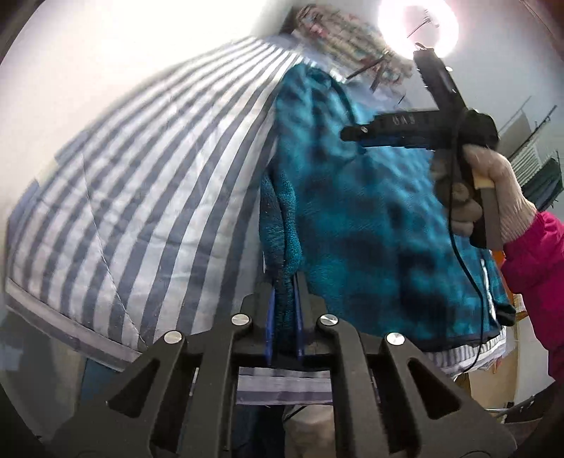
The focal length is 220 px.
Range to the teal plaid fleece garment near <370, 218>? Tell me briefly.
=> Roughly 20.5cm from the viewpoint.
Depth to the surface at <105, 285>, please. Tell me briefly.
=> 10.7cm from the camera.
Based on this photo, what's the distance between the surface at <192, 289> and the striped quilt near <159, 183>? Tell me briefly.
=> Somewhere around 9.4cm.
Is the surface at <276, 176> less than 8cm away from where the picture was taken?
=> No.
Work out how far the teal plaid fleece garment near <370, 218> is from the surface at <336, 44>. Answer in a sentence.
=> They're about 123.9cm apart.
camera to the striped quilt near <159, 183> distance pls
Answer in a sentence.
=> The camera is 16.1cm from the striped quilt near <159, 183>.
